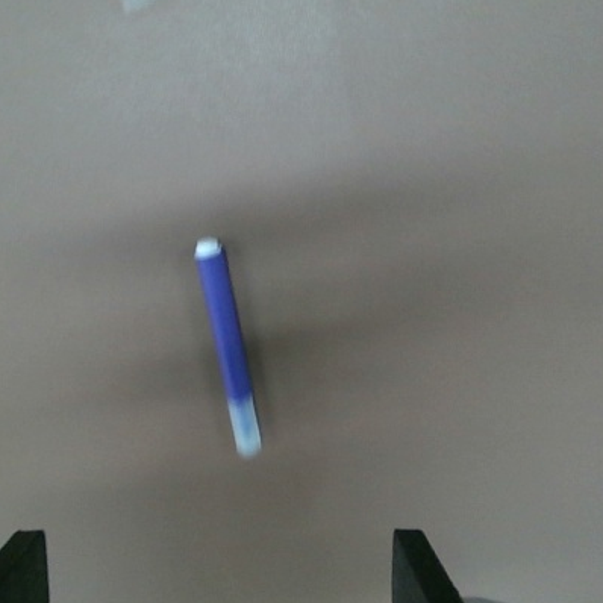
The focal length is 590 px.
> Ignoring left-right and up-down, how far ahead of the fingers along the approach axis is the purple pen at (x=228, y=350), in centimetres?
Approximately 18.0 centimetres
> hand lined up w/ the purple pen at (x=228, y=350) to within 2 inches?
Yes
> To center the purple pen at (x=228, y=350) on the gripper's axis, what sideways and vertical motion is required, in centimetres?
Left 0.7 centimetres and up 3.0 centimetres
